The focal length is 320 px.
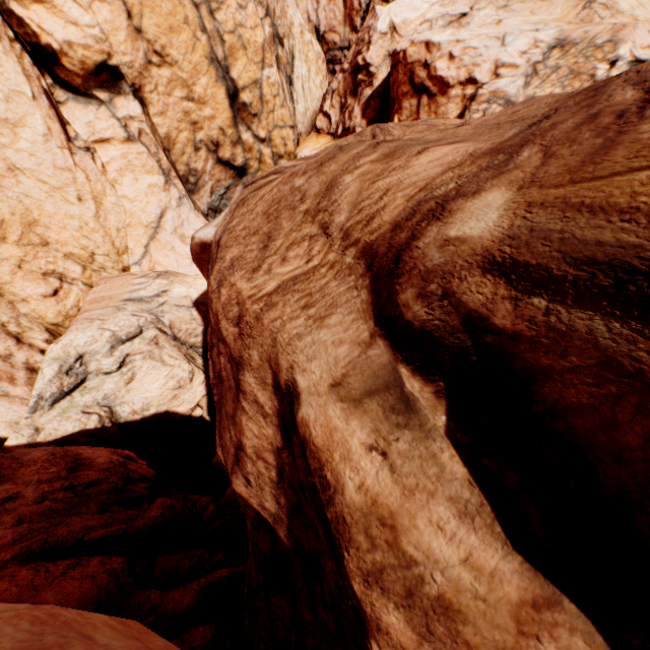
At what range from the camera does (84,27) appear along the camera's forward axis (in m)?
16.3

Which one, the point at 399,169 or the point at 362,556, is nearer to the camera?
the point at 362,556

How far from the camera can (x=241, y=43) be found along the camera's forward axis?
71.7 feet

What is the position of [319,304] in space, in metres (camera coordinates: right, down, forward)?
(-0.08, -0.31, 4.82)

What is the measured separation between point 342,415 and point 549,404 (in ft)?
6.98

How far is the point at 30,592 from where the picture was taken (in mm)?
7160

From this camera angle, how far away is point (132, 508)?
9891 millimetres

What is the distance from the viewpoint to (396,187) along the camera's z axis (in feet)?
15.6

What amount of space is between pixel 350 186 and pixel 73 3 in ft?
70.1

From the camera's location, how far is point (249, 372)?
5.62 meters

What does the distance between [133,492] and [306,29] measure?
135ft

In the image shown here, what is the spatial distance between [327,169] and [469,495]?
5287mm

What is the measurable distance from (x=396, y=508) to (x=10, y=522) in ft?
34.8

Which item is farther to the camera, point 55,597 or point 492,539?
point 55,597

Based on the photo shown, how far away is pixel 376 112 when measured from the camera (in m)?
26.2

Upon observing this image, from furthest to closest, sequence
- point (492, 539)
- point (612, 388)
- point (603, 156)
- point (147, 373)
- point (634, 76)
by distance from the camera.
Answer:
point (147, 373), point (634, 76), point (603, 156), point (492, 539), point (612, 388)

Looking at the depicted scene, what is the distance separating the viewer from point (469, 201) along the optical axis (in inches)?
153

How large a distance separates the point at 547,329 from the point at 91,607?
1060 cm

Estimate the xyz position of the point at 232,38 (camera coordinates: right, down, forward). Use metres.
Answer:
(-6.12, -18.88, 21.39)

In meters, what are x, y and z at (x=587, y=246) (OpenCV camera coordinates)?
(2.16, -0.65, 2.67)

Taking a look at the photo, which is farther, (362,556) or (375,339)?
(375,339)

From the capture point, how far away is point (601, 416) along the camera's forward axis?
235 cm

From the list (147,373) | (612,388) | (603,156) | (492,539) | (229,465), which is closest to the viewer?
(612,388)
